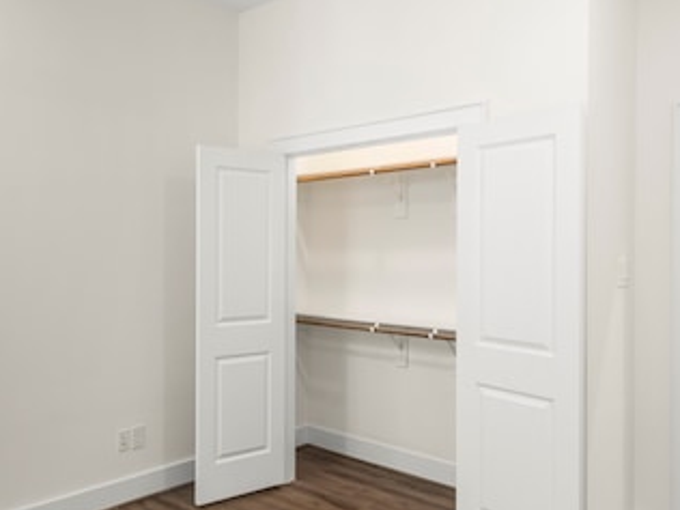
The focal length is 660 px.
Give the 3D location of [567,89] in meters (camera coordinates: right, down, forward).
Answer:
(0.95, -0.71, 2.96)

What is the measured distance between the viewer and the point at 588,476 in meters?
2.93

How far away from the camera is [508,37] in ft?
10.3

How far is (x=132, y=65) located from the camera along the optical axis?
367 cm

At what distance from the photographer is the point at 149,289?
12.4 feet

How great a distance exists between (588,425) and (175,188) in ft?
8.27

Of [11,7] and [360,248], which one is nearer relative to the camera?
[11,7]

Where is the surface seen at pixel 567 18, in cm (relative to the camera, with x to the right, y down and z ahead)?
(95, -101, 296)

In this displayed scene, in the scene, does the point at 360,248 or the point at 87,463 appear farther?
the point at 360,248

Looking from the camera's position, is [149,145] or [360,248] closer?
[149,145]

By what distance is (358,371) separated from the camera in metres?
4.61

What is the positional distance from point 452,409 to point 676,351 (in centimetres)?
132

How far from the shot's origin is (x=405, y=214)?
4393 mm

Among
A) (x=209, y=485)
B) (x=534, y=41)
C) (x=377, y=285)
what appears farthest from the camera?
(x=377, y=285)

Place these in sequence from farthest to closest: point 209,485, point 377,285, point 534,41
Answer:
1. point 377,285
2. point 209,485
3. point 534,41

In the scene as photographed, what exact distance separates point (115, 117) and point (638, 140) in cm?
271

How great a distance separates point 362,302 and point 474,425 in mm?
1622

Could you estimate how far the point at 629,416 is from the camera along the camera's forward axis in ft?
11.1

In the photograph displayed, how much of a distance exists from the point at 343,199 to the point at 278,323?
3.80 ft

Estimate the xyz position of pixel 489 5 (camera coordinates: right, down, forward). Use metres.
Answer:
(0.68, -1.18, 3.21)

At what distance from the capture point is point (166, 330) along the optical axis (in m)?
3.89

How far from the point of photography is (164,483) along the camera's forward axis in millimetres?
3836

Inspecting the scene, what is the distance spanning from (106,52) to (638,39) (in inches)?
108
